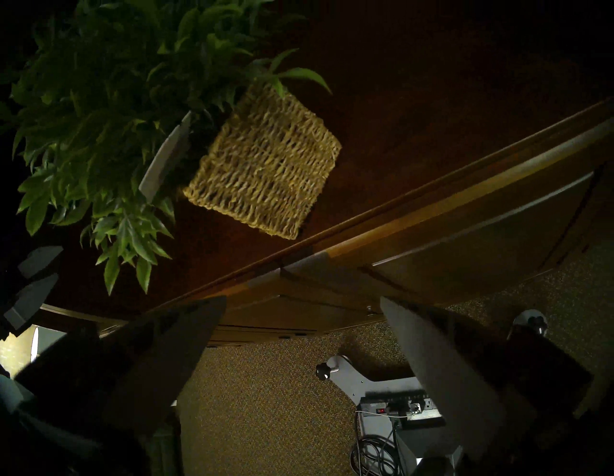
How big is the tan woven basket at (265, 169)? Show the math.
True span: about 11.3 cm
Opposite edges: (236, 219), (299, 102)
Span in pixels = sqrt((299 - 236)^2 + (219 - 102)^2) = 133 px
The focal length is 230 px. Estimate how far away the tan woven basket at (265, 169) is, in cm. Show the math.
Distance = focal length * true span / span in pixels = 230 * 11.3 / 133 = 19.5 cm
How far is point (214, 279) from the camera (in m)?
0.329
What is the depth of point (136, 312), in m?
0.478
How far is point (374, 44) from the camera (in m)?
0.266
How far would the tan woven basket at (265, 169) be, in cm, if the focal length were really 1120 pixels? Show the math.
Distance = focal length * true span / span in pixels = 1120 * 11.3 / 133 = 95.2 cm
